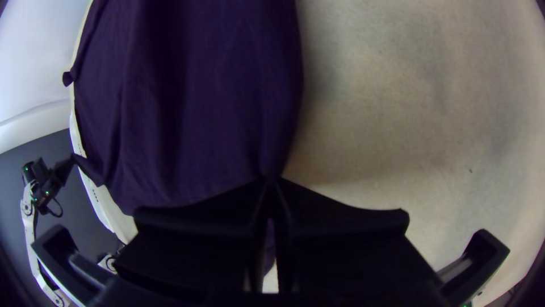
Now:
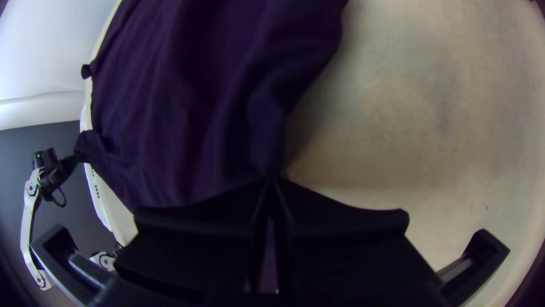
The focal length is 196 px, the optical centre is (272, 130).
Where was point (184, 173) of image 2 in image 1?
[159, 157]
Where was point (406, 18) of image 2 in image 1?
out of view
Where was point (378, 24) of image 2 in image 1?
out of view
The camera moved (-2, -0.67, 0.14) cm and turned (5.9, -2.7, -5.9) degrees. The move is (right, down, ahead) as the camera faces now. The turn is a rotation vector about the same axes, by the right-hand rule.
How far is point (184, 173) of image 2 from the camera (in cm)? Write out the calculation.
In image 1: (159, 157)
Lens distortion: too large to triangulate
Depth ≈ 14.0 cm
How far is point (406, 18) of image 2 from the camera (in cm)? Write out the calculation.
In image 1: out of view, so can't triangulate
Depth ≈ 7.2 cm
